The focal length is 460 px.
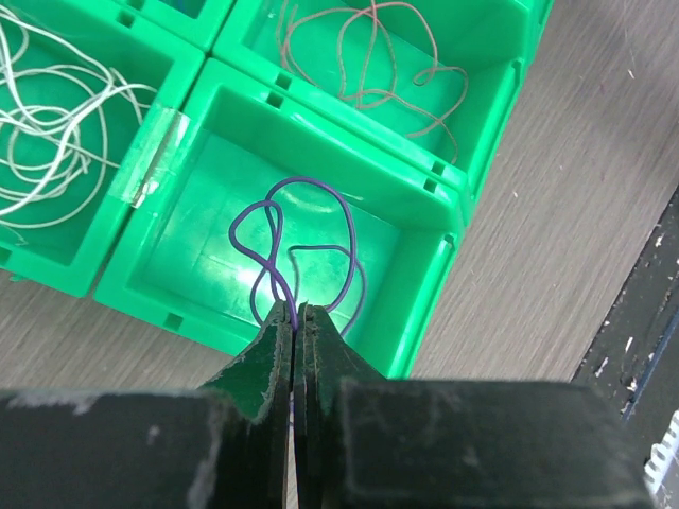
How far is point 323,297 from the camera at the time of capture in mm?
300

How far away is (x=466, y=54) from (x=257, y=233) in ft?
0.60

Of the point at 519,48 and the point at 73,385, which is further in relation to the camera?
the point at 519,48

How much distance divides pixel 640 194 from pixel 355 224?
0.26 meters

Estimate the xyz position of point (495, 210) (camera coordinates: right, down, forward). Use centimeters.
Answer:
(11.6, -3.3, 35.1)

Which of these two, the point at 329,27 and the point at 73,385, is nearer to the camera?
the point at 73,385

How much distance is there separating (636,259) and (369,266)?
0.24 metres

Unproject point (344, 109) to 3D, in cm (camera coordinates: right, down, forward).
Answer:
(0.2, -7.1, 22.4)

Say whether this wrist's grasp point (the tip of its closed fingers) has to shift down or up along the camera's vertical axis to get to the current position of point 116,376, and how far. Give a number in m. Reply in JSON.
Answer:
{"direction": "down", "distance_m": 0.053}

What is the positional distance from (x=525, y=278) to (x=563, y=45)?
0.19 meters

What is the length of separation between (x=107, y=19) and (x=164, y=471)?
21.3 cm

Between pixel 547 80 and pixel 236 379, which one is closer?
pixel 236 379

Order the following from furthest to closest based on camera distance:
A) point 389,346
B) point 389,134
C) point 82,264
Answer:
1. point 389,346
2. point 389,134
3. point 82,264

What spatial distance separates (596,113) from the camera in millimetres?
386

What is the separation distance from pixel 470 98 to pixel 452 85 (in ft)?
0.07

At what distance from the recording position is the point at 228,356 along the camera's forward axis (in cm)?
28.0

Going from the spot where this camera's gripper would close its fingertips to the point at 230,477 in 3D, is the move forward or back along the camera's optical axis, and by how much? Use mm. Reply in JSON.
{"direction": "back", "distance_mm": 110}

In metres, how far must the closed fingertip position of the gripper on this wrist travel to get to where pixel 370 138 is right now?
0.11

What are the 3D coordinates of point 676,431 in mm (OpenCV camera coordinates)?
(287, 151, 407)

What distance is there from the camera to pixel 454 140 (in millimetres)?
311

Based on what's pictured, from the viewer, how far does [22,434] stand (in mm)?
30

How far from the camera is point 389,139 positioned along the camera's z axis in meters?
0.23

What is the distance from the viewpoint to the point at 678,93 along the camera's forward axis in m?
0.42

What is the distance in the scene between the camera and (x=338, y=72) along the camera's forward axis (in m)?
0.30

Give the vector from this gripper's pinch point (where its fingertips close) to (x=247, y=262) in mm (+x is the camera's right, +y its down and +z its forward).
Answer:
(-44, -14, 135)

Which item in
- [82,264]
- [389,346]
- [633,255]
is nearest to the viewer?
[82,264]

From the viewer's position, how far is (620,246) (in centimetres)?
39.2
